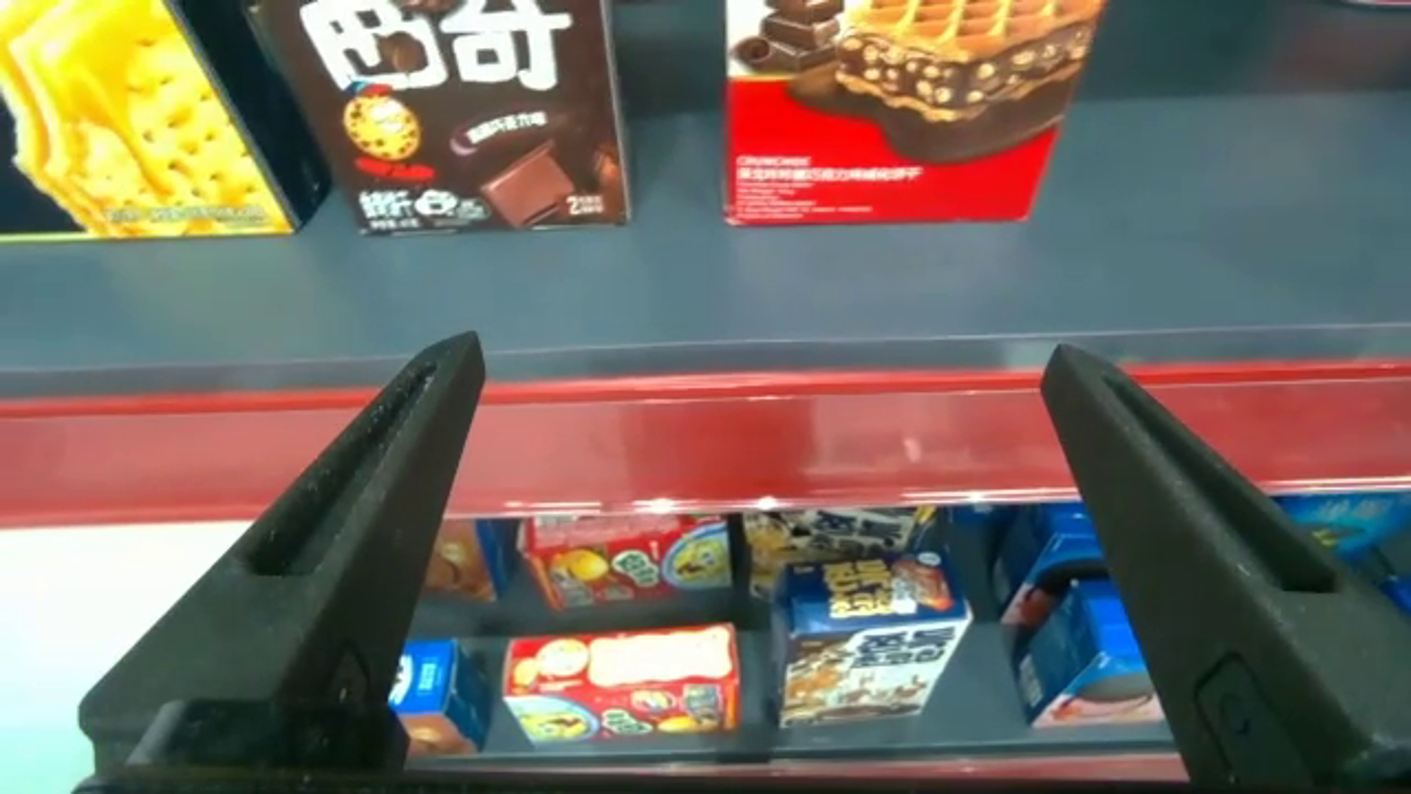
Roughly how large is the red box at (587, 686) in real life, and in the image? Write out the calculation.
Physical span ≈ 15.3 cm
Endpoints: (506, 692), (737, 676)
Span in the image = sqrt((737 - 506)^2 + (692 - 676)^2) = 232 px
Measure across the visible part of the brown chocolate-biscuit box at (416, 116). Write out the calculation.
Physical span ≈ 9.5 cm
Endpoints: (307, 116), (618, 116)
Span in the image = 618 - 307 = 311 px
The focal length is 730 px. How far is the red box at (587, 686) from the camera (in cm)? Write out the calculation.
Distance from the camera = focal length * physical span / span in the image = 730 * 15.3 / 232 = 48.1 cm
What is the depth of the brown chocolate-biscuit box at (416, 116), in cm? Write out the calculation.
Distance from the camera = focal length * physical span / span in the image = 730 * 9.5 / 311 = 22.3 cm
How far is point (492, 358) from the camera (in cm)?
21.1
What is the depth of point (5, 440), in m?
0.211
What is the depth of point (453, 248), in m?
0.245
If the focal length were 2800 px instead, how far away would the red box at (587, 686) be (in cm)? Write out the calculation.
Distance from the camera = focal length * physical span / span in the image = 2800 * 15.3 / 232 = 184.7 cm
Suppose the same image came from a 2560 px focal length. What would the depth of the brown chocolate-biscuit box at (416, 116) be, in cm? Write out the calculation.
Distance from the camera = focal length * physical span / span in the image = 2560 * 9.5 / 311 = 78.2 cm
